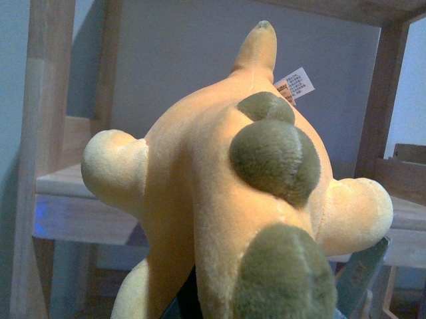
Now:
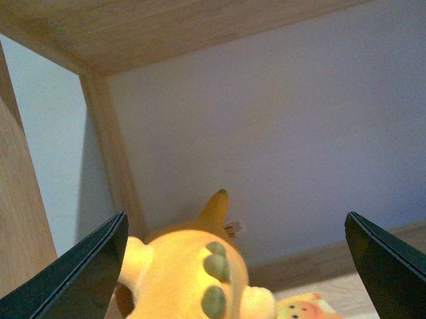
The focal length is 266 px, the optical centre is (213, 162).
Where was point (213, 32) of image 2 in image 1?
out of view
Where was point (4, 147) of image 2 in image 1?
out of view
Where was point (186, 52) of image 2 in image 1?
out of view
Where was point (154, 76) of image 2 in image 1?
out of view
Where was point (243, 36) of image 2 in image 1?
out of view
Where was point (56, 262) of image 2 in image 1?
on the gripper
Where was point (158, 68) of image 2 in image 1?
out of view
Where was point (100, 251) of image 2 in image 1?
on the gripper
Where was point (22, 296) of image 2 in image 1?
on the gripper
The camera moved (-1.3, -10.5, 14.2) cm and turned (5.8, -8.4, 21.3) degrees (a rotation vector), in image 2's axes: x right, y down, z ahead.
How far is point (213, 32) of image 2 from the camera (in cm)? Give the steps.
Same point in image 1: out of view, so can't triangulate
Estimated depth ≈ 38.6 cm
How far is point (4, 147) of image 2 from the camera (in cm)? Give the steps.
Same point in image 1: out of view, so can't triangulate
Estimated depth ≈ 20.2 cm
